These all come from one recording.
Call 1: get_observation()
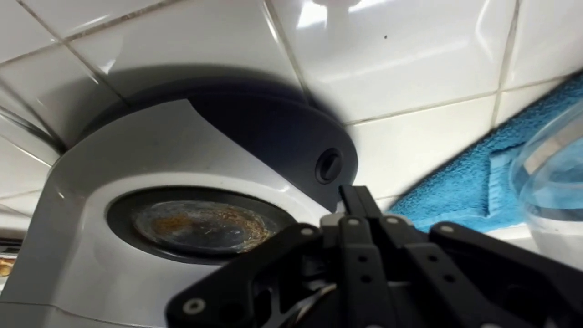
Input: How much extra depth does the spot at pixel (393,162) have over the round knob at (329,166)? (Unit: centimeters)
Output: 5.1 cm more distance.
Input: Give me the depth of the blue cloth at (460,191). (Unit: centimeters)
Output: 27.5 cm or so.
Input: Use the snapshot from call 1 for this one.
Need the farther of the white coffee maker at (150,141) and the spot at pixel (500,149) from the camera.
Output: The spot at pixel (500,149), by depth.
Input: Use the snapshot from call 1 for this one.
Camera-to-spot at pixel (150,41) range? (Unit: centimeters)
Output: I'd estimate 17.6 cm.
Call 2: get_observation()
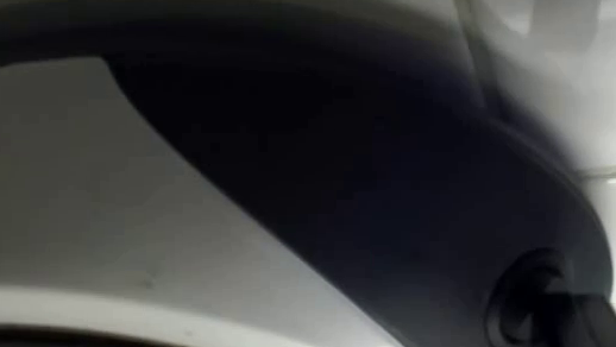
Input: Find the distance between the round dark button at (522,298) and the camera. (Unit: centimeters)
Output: Estimated at 17.0 cm.
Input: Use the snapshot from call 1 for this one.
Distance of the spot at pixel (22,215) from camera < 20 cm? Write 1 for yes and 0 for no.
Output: 0
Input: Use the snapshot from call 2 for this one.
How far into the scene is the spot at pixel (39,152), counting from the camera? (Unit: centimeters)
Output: Estimated at 16.3 cm.
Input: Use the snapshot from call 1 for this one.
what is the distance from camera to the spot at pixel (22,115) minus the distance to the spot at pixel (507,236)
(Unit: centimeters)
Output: Looks like -16.1 cm.
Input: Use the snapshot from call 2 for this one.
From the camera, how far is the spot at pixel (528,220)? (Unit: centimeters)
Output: Roughly 17.2 cm from the viewpoint.
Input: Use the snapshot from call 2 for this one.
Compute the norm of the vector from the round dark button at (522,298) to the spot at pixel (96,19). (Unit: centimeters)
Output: Roughly 9.9 cm in a straight line.
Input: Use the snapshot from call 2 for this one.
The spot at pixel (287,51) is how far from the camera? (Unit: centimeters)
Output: I'd estimate 16.5 cm.
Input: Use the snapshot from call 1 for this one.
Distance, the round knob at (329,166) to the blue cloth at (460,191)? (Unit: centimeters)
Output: It comes to 13.1 cm.
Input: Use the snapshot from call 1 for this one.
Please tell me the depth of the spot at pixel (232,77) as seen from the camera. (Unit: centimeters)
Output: 19.5 cm or so.
